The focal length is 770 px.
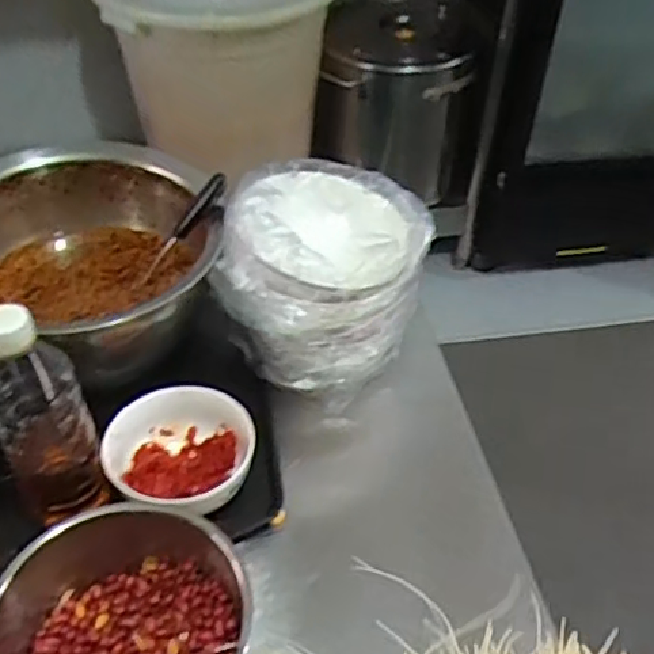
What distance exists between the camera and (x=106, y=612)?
1.914 feet

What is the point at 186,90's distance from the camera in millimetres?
1620

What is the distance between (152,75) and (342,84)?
0.40 m

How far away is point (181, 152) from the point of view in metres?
1.85

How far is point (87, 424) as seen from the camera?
2.024 feet

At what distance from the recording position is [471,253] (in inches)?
76.86

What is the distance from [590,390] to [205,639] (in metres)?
1.54

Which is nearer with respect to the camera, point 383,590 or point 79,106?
point 383,590

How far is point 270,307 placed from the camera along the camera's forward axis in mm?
671

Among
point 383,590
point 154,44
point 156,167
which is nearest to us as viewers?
point 383,590

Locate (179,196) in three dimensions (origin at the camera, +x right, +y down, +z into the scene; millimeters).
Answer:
(-152, -135, 808)

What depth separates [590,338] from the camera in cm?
189.2

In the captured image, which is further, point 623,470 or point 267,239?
point 623,470

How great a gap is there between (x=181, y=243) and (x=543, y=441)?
1.36 meters

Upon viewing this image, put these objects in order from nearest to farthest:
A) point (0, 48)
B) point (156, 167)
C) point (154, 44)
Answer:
point (156, 167)
point (154, 44)
point (0, 48)

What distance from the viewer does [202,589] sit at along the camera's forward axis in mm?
584

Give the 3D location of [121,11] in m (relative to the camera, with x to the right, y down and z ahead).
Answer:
(-0.388, -0.594, 1.491)

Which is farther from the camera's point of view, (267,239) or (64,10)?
(64,10)

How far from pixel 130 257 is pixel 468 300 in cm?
121.2

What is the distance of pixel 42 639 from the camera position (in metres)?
0.56

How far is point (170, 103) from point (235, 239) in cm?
111.8

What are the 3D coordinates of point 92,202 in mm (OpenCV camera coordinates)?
(-255, -135, 852)

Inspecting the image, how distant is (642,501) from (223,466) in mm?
1586
